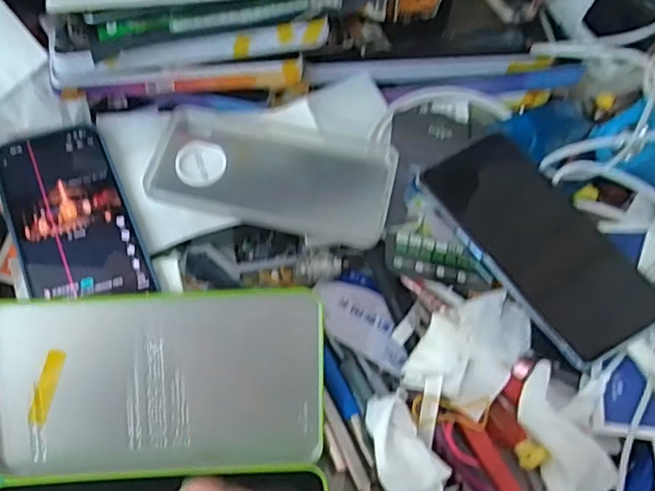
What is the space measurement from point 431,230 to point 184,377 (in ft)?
0.627

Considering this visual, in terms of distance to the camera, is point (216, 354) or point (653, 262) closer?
point (216, 354)

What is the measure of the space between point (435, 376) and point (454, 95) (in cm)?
22.5

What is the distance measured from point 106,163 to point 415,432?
274 millimetres

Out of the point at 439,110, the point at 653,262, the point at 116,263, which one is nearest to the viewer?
the point at 116,263

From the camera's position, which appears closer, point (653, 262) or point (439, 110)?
point (653, 262)

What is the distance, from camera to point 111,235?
37.3 centimetres

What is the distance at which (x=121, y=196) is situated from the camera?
39.0 cm

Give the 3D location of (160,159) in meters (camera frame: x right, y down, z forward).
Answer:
(-0.122, -0.062, 0.410)

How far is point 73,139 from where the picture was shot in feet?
1.323

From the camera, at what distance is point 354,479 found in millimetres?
340

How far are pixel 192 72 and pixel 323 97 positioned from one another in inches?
4.08

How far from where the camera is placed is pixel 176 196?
1.305ft

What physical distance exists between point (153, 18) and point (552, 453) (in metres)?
0.363

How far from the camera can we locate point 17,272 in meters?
0.346

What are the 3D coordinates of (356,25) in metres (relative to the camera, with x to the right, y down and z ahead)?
(0.015, -0.169, 0.484)

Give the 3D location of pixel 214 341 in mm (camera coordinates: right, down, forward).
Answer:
(-66, 56, 323)

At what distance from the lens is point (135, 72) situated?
0.389 metres

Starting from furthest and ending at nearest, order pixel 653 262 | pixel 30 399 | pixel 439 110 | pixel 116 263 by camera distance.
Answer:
1. pixel 439 110
2. pixel 653 262
3. pixel 116 263
4. pixel 30 399

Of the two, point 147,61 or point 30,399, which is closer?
point 30,399

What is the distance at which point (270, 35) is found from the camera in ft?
1.323

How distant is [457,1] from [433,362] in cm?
32.9

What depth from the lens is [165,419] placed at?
0.317 m
